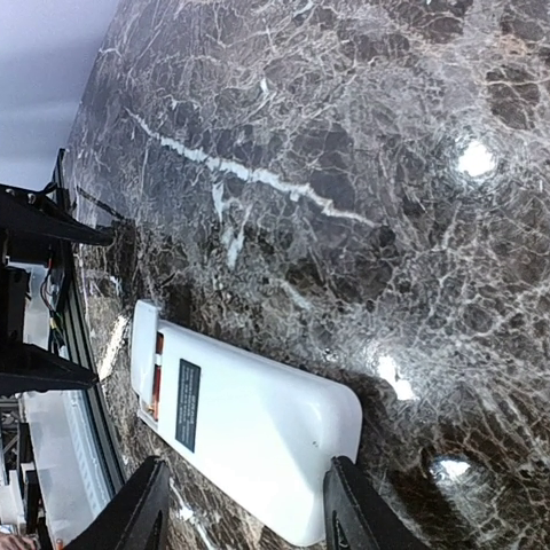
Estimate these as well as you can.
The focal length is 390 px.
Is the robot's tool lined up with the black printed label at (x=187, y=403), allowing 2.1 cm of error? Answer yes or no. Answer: No
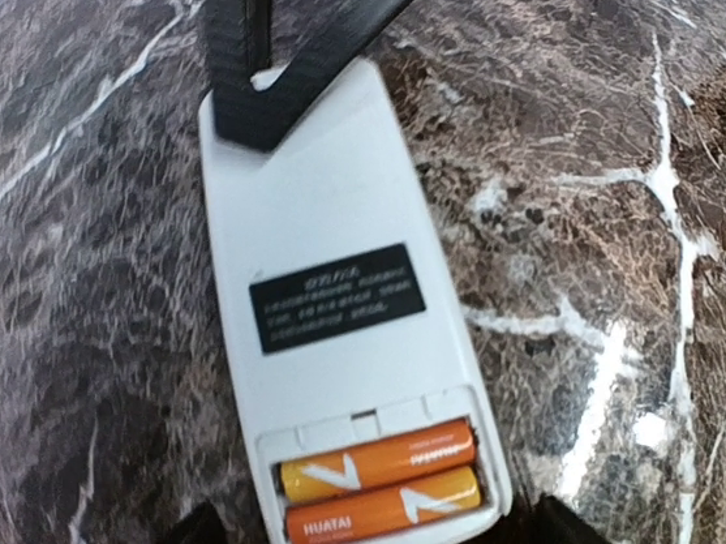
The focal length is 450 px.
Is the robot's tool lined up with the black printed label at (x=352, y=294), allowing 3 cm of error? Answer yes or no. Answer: No
